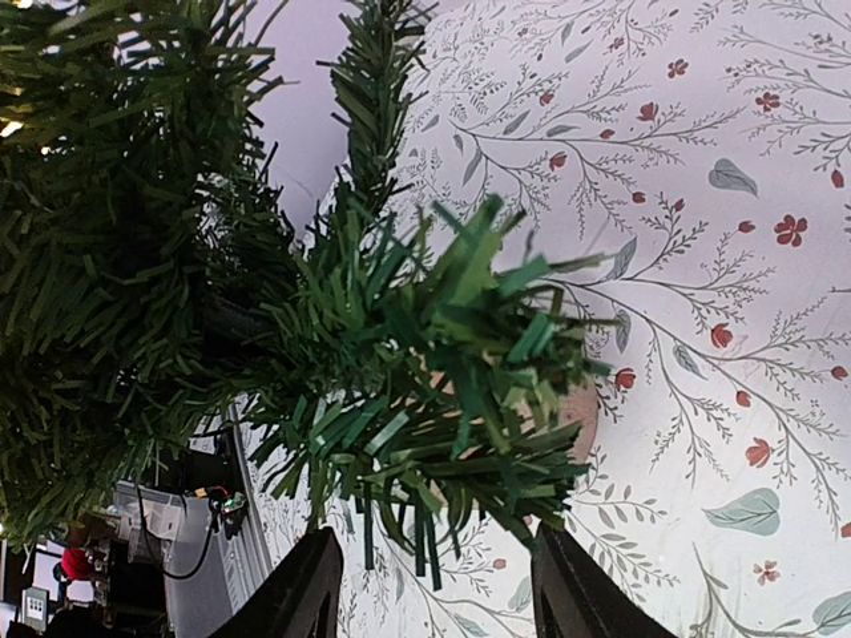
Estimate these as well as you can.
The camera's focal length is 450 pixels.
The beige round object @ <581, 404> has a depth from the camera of 20.4 cm.
